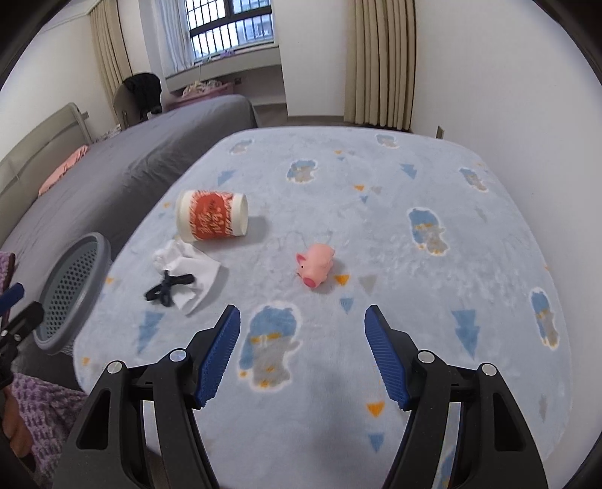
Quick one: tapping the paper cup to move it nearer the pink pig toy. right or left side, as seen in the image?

Left

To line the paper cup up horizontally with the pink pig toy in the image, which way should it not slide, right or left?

Left

